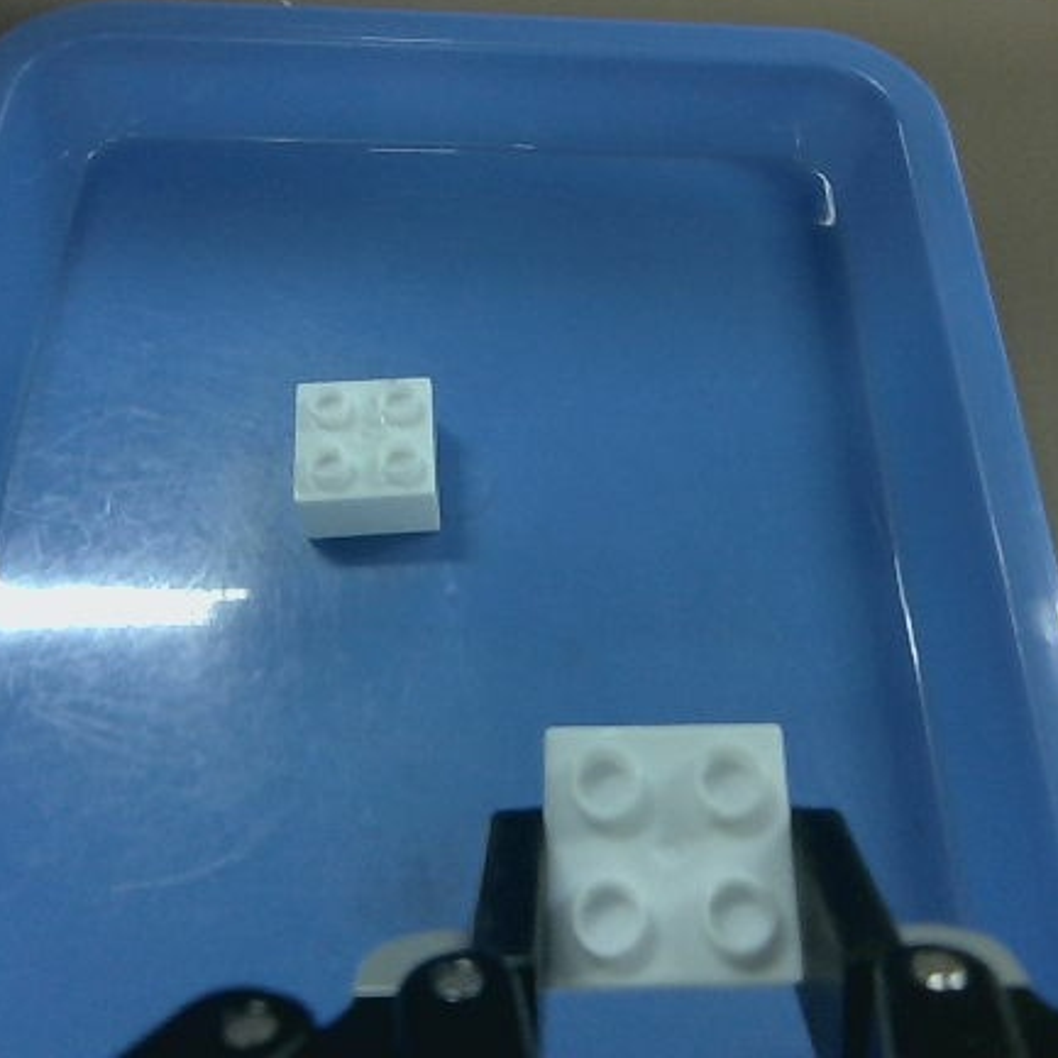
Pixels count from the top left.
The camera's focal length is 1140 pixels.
estimated width of the small white studded plastic brick @ x=665, y=819: 3.1 cm.
viewer distance to the shallow blue plastic tray: 24.3 cm.
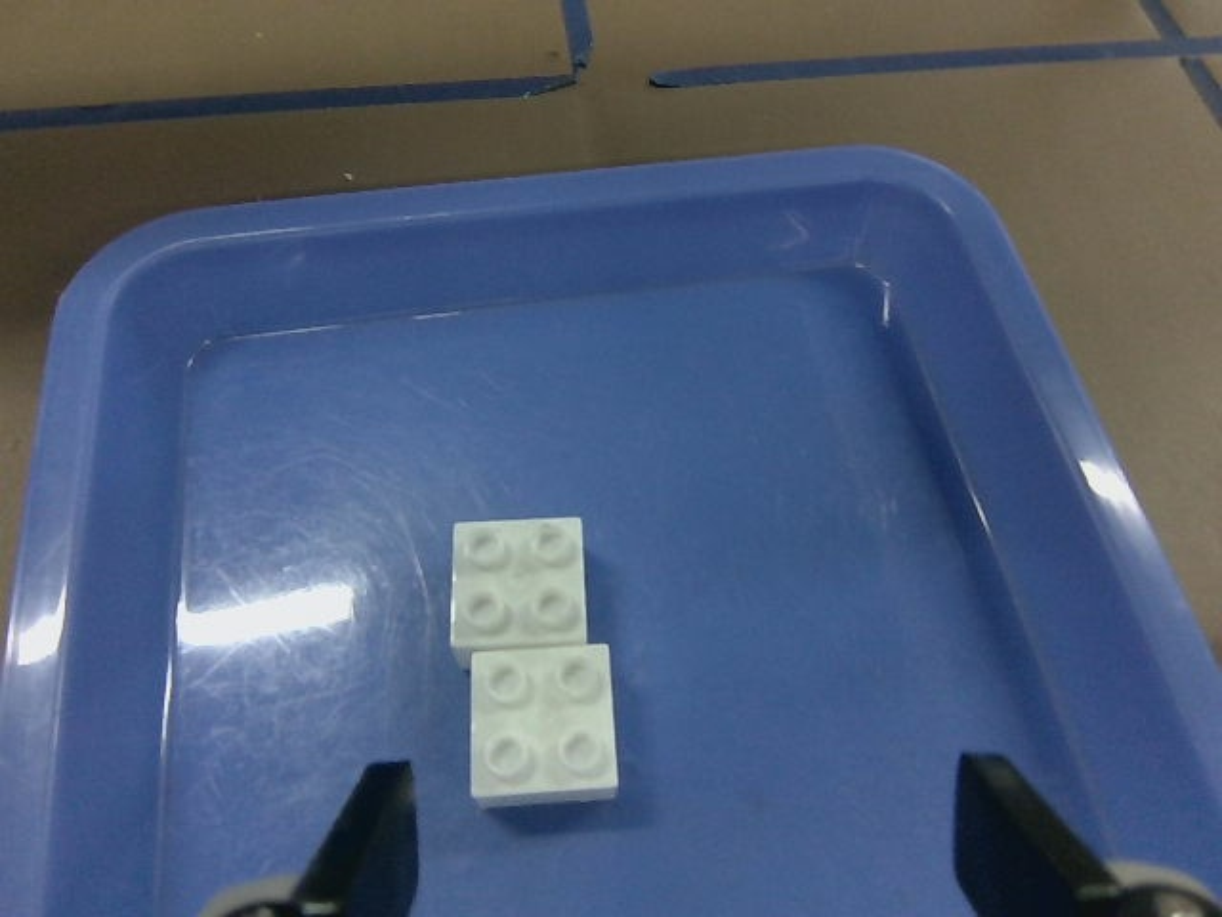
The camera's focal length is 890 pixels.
viewer distance to the shallow blue plastic tray: 24.1 cm.
